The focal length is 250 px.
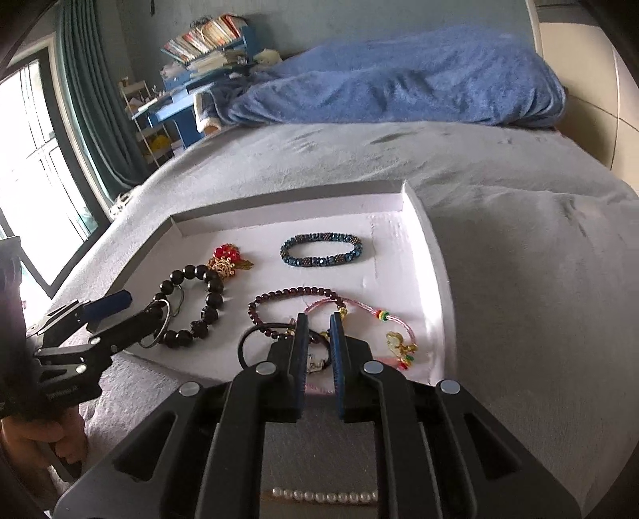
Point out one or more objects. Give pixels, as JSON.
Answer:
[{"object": "hair tie", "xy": [248, 347]}]

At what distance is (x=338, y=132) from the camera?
55.6 centimetres

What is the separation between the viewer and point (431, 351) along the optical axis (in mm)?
121

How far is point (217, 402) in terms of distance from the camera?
0.07 metres

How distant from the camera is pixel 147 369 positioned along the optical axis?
6.06 inches

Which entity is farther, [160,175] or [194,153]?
[194,153]

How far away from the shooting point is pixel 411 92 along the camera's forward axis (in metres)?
0.58

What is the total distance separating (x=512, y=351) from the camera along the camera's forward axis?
0.359 feet

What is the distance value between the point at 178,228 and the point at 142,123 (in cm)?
202.1

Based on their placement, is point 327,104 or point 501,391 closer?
point 501,391

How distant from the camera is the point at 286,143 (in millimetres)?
533

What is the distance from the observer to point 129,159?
4.657 feet

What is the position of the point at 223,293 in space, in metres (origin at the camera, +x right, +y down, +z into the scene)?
(-0.080, 0.028, 0.203)

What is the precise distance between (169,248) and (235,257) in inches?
4.87

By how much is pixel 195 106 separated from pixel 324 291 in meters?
0.98

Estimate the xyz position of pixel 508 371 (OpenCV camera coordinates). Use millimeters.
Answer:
(115, 65, 102)

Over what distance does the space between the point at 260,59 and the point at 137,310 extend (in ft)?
5.20

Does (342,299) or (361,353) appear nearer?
(361,353)
